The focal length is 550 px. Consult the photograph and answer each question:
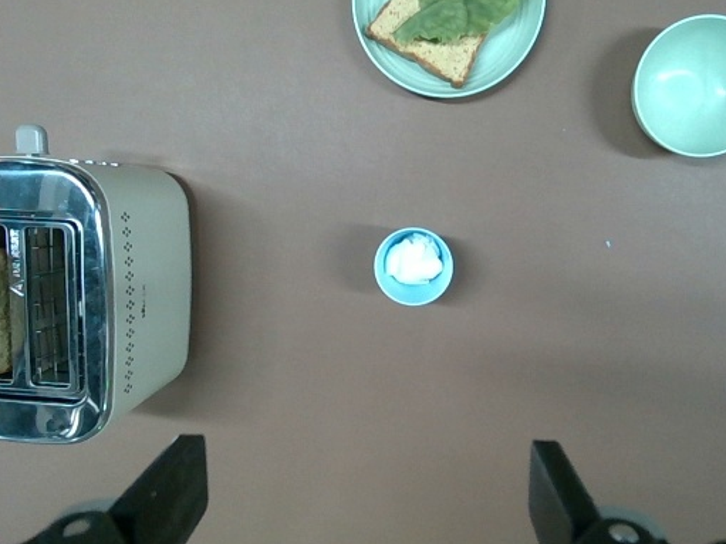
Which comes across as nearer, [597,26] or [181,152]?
[597,26]

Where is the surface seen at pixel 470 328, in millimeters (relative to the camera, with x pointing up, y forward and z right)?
(-65, 622, 124)

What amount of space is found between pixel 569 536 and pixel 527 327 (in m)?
0.521

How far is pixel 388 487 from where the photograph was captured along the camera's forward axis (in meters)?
0.662

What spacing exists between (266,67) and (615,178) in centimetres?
40.1

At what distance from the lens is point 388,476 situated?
66.0 cm

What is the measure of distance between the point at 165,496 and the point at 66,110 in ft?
2.089

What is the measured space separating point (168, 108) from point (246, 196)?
0.429 feet

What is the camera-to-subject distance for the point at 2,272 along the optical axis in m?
0.486

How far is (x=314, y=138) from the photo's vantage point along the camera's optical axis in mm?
613

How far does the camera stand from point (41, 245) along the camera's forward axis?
491mm

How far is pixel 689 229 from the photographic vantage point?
1.883 ft

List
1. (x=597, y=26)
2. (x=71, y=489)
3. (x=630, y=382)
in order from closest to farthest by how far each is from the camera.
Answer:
1. (x=597, y=26)
2. (x=630, y=382)
3. (x=71, y=489)

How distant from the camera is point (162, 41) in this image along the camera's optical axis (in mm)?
619

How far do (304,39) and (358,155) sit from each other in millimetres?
138

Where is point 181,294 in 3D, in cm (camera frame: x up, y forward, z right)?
(-2.4, 61.3, -19.6)

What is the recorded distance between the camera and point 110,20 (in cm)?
62.3

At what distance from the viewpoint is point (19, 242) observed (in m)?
0.485

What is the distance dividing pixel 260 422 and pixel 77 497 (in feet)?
0.855

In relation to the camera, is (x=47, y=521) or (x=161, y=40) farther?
(x=47, y=521)

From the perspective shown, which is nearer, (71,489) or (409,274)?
(409,274)

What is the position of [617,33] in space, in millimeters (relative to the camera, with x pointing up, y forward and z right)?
(252, 555, 269)

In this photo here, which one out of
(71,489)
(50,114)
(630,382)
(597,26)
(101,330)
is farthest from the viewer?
(71,489)
